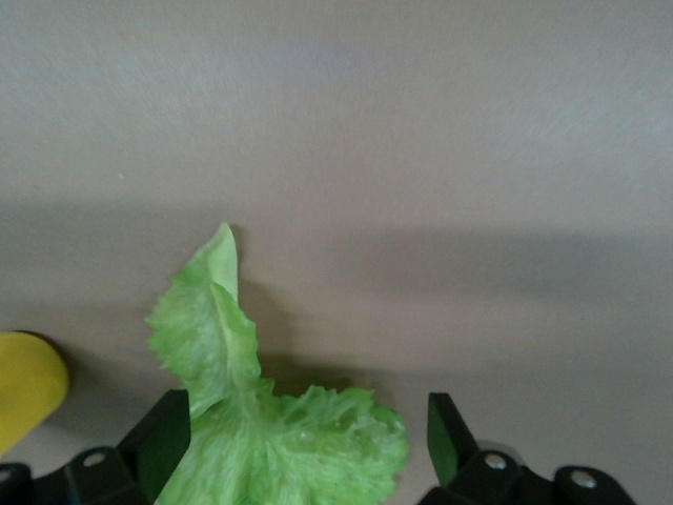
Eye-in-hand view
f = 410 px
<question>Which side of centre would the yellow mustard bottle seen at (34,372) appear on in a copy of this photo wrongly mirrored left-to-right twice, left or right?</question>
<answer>left</answer>
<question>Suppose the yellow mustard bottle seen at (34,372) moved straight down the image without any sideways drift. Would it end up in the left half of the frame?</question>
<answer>yes</answer>
